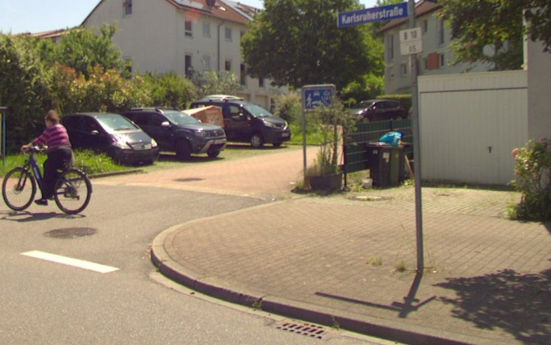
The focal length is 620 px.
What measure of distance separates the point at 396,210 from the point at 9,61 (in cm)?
1293

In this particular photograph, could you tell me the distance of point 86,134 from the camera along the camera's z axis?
390 inches

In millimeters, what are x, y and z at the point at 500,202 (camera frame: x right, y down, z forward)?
(3573, 436, 11050)

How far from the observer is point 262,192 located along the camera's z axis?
12.5 metres

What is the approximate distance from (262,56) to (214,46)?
329 inches

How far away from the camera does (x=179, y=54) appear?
4761 cm

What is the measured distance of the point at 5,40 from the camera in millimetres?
17850

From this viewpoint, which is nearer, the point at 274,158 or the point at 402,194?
the point at 402,194

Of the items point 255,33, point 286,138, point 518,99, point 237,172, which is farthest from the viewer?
point 255,33

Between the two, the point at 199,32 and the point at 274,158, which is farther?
the point at 199,32

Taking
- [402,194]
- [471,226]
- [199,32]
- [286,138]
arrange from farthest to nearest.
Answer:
[199,32] → [286,138] → [402,194] → [471,226]

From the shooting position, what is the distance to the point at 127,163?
17.9 metres

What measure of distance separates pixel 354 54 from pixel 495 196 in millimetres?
30872

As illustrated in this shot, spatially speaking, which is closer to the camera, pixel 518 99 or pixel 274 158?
pixel 518 99

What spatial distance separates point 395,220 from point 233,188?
4.48m

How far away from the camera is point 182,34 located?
4789 cm

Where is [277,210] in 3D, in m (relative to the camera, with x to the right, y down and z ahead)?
(0.00, 0.58, 10.25)

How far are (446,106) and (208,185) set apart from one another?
5743 mm

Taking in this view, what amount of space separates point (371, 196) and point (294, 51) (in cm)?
3324

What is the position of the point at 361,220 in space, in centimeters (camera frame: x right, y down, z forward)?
(118, 66, 939)

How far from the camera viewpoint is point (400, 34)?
51.9m

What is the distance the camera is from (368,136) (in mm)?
14259

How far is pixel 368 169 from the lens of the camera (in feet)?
46.8
